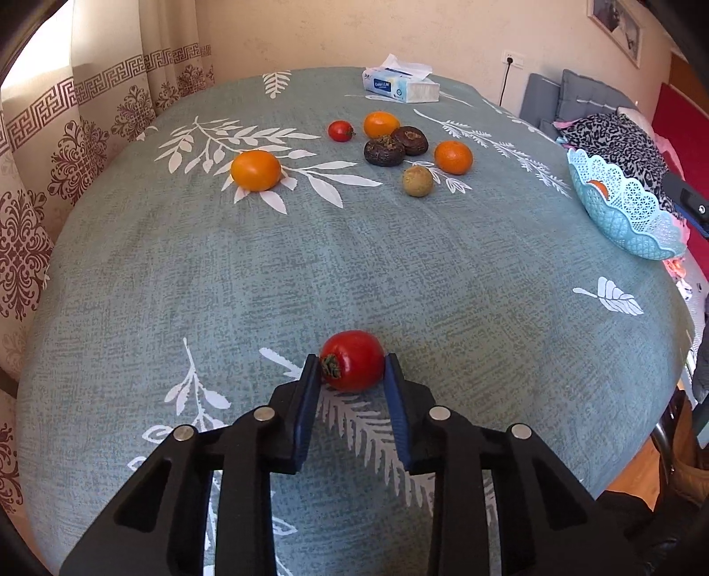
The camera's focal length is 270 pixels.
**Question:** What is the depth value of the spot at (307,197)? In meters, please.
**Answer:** About 0.207 m.

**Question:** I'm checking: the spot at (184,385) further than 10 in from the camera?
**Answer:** no

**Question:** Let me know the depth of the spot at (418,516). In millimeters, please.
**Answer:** Approximately 82 mm.

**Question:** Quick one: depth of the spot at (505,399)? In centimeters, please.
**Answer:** Looks like 11.5 cm.

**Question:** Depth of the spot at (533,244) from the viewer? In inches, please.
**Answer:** About 7.3 in from the camera.

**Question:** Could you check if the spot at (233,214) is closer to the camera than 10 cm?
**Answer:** no

